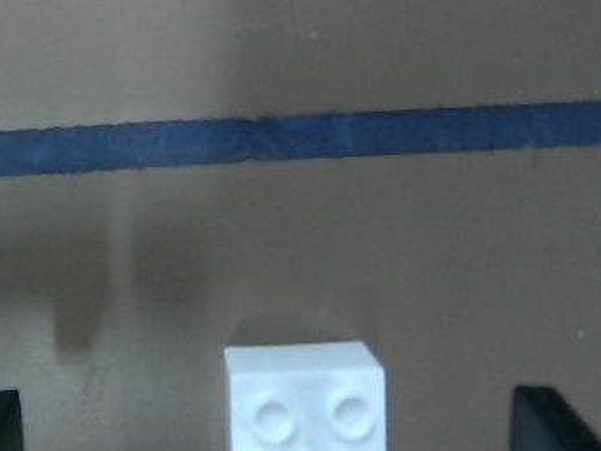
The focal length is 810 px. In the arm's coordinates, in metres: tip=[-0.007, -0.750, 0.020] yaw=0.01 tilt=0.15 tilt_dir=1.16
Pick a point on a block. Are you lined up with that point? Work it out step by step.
Block: pixel (305, 404)
Spot straight below the gripper: (267, 387)
Gap right in the image ≈ 0.008 m
Gap up in the image ≈ -0.004 m
Image right, in the arm's axes = (cos(yaw), sin(yaw)) = (cos(0.01), sin(0.01)) = (1.000, 0.010)
Image up, in the arm's axes = (-sin(yaw), cos(yaw)) = (-0.010, 1.000)
Move = gap right * image right + gap up * image up = 0.008 * (1.000, 0.010) + (-0.004) * (-0.010, 1.000) = (0.008, -0.004) m
Goal = tip + move = (-0.007, -0.750) + (0.008, -0.004) = (0.001, -0.754) m
Length of the move = sqrt(0.008^2 + (-0.004)^2) = 0.009 m
Lined up (within 0.02 m)? 0.009 < 0.02, so yes
